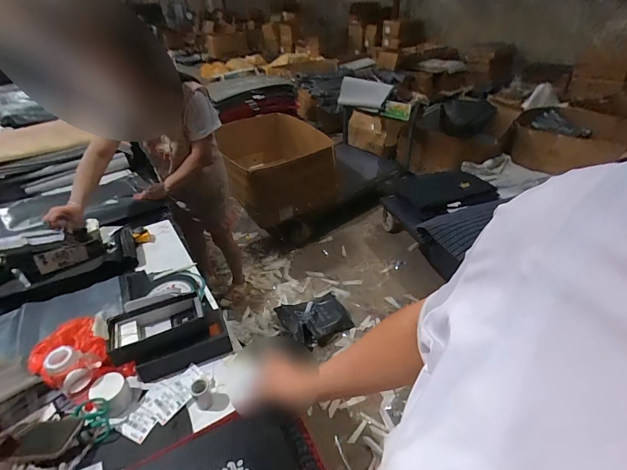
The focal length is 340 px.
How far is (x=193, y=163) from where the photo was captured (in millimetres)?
1544

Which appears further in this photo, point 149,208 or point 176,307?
point 149,208

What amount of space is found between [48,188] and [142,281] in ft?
3.001

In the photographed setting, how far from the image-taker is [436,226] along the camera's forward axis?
5.664ft

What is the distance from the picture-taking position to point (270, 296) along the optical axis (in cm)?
198.2

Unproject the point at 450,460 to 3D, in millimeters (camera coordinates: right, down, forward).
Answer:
(83, 137, 204)

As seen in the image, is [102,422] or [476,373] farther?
[102,422]

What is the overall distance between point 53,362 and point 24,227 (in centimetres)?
77.5

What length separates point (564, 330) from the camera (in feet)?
0.597

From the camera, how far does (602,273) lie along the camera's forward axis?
0.176 metres

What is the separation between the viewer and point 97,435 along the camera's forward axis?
0.681m

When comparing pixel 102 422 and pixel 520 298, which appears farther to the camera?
pixel 102 422

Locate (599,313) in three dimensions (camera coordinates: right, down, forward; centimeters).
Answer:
(14.7, 4.0, 17.3)

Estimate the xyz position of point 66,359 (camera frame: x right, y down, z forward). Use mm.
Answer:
(-515, 260, 703)

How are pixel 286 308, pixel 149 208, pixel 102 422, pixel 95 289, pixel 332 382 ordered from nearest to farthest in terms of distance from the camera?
1. pixel 332 382
2. pixel 102 422
3. pixel 95 289
4. pixel 149 208
5. pixel 286 308

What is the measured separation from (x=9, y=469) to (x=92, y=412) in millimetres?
140

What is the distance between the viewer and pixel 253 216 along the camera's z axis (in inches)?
86.61

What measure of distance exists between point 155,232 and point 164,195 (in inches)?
11.23

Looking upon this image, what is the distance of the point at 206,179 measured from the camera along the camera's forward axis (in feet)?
5.482

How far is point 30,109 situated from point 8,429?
7.012 feet

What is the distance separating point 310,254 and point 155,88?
55.41 inches

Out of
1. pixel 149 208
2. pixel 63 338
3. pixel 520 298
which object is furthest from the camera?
pixel 149 208

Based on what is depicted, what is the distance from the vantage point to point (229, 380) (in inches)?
30.88
